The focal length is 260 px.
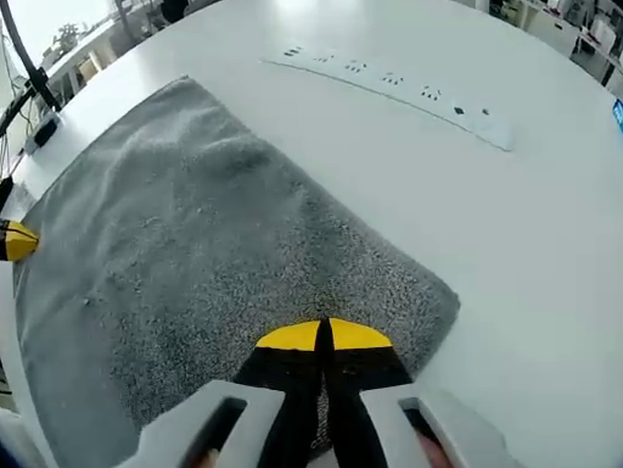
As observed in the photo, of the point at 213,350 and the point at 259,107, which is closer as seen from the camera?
the point at 213,350

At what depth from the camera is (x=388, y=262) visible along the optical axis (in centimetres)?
13.0

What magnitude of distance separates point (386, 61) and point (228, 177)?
21.7 centimetres

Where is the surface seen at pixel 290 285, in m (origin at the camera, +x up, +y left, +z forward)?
(-0.026, 0.011, 0.130)

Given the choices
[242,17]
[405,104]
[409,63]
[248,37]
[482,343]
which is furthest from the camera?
[242,17]

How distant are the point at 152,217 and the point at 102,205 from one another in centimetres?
6.7

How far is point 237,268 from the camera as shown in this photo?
13.5 centimetres

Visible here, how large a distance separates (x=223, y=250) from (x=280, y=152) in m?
0.083

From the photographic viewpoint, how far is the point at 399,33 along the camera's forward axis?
0.883 feet

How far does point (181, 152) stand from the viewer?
0.174m

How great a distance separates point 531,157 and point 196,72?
38.5 cm

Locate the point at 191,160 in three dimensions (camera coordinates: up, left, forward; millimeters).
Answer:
(52, 88, 169)

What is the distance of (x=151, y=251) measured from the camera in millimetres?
142

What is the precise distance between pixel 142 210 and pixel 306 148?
0.422 feet

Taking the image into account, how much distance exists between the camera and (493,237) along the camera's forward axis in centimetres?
13.7

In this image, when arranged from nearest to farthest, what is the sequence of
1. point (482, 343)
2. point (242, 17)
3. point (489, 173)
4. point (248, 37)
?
point (482, 343)
point (489, 173)
point (248, 37)
point (242, 17)

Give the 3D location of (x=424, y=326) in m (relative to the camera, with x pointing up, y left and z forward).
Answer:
(-0.048, -0.056, 0.116)

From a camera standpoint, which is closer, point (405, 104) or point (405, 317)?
point (405, 317)

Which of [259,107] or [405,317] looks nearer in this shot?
[405,317]

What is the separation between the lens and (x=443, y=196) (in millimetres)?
153

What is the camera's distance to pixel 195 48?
301 mm

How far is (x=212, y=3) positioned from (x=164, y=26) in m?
0.574

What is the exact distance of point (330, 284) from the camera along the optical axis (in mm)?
129
